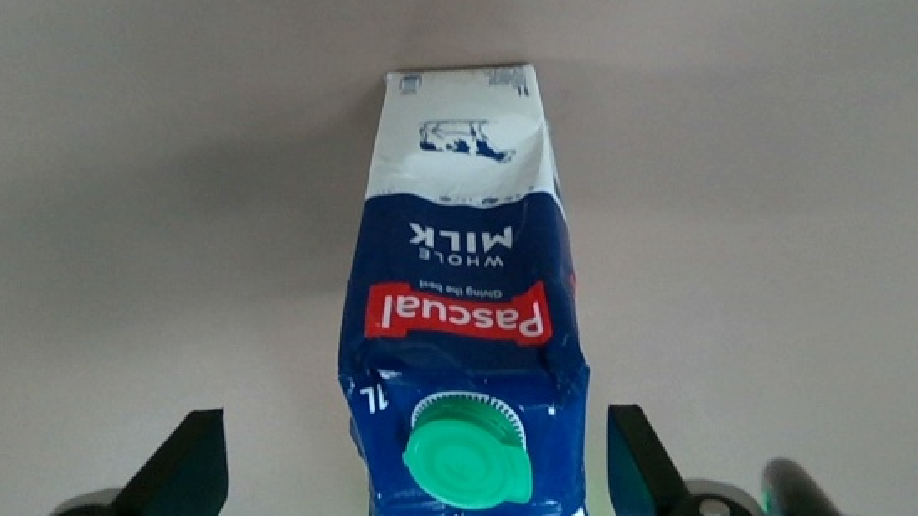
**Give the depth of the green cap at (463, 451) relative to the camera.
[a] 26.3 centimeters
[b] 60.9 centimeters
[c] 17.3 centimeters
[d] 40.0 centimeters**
c

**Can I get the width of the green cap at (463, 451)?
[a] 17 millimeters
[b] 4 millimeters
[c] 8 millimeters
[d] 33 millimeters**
d

